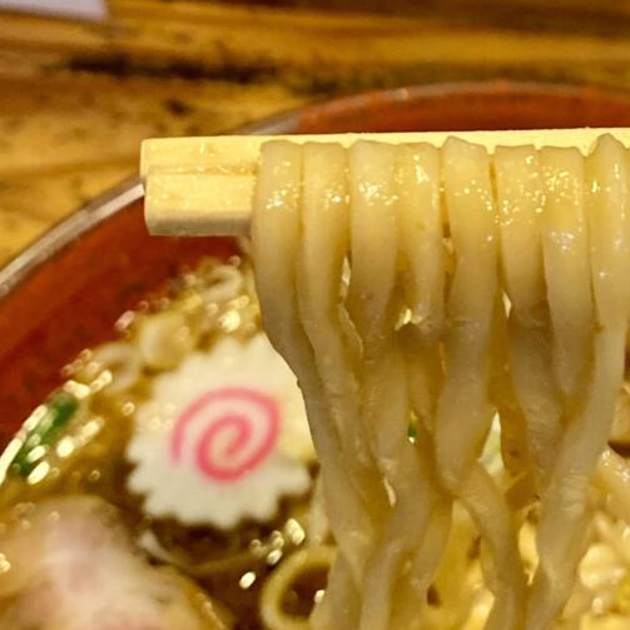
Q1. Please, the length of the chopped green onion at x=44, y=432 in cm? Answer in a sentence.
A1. The actual length of the chopped green onion at x=44, y=432 is close to 2 centimeters.

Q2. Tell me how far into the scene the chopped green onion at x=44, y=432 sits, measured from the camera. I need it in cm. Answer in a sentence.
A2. The picture puts the chopped green onion at x=44, y=432 at a depth of 36 centimeters.

